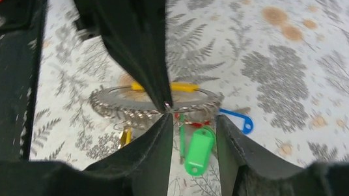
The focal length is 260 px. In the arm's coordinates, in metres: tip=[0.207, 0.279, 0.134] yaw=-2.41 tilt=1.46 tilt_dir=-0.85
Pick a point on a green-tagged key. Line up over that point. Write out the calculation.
Green-tagged key: at (200, 150)
Spot straight below the gripper: (187, 177)
Gap right in the image ≈ 0.012 m
Gap up in the image ≈ 0.023 m
Image right, in the arm's axes = (cos(yaw), sin(yaw)) = (cos(-2.41), sin(-2.41)) = (-0.744, -0.668)
Image up, in the arm's axes = (-sin(yaw), cos(yaw)) = (0.668, -0.744)
Move = gap right · image right + gap up · image up = 0.012 · (-0.744, -0.668) + 0.023 · (0.668, -0.744) = (0.006, -0.025) m
Target = tip + move = (0.207, 0.279) + (0.006, -0.025) = (0.213, 0.254) m
Length of the move = √(0.006² + (-0.025)²) = 0.026 m
Lined up before moving (within 0.02 m)? 0.026 ≥ 0.02, so no
